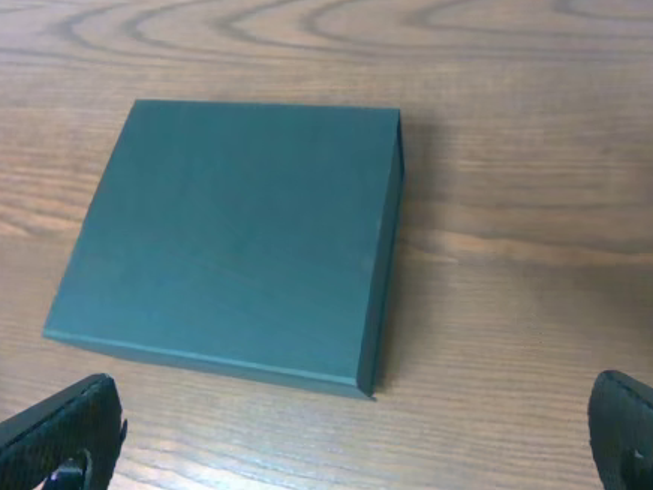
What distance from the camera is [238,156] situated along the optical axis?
32.8 centimetres

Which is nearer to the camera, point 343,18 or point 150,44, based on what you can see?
point 343,18

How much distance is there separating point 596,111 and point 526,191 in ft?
0.311

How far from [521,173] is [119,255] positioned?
0.299m

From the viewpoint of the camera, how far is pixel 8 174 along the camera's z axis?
0.480m

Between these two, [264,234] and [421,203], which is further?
[421,203]

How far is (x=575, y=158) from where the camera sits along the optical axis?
14.62 inches

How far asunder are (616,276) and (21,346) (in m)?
0.460

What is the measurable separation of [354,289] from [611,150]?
0.249m

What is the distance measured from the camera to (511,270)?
0.348 m

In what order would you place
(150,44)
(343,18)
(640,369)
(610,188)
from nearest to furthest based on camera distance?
(640,369) < (610,188) < (343,18) < (150,44)

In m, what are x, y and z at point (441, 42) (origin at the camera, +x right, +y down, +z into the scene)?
(0.107, -0.187, 0.441)

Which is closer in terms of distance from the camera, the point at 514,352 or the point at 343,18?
the point at 514,352

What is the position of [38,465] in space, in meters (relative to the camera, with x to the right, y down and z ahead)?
(-0.042, 0.032, 0.074)

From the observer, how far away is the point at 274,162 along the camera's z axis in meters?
0.320

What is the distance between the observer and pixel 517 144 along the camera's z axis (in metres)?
0.385

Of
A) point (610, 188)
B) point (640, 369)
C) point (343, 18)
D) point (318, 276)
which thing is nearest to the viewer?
point (318, 276)

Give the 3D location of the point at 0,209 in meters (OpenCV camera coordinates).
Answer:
(-0.305, -0.034, 0.465)

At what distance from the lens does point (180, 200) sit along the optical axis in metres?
0.323

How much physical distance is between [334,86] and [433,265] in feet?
0.643

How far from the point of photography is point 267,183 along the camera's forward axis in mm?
315

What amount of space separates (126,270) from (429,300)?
0.206 metres

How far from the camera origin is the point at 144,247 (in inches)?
12.35
